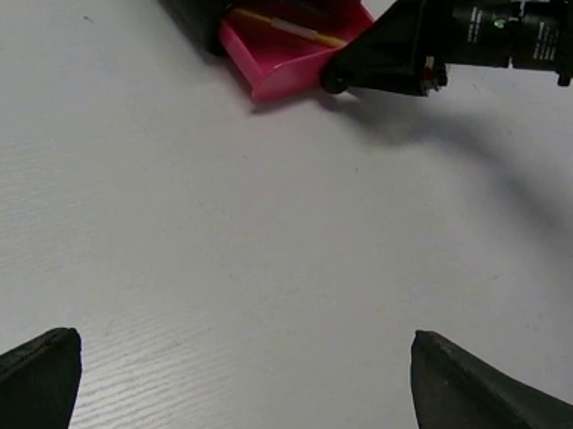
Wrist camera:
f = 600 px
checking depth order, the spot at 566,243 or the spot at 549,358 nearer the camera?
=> The spot at 549,358.
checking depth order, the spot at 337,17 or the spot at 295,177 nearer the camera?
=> The spot at 295,177.
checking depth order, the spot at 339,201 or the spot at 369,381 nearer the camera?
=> The spot at 369,381.
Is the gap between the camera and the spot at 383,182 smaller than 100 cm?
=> Yes
